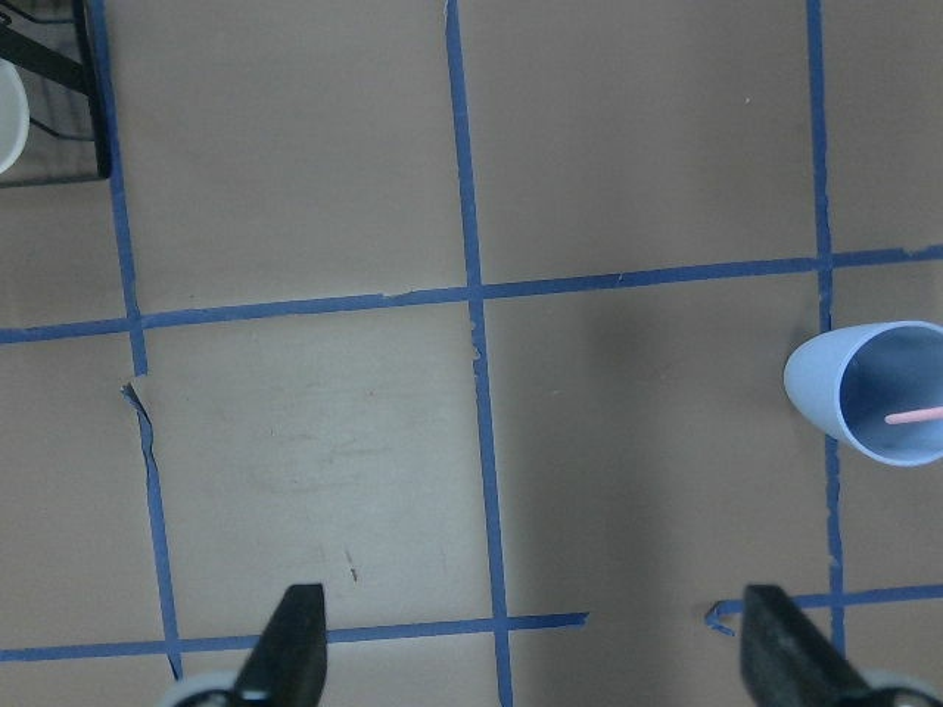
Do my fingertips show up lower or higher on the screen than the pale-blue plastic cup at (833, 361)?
lower
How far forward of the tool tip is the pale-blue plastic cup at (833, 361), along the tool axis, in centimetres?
23.1 cm
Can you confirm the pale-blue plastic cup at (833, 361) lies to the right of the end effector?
yep
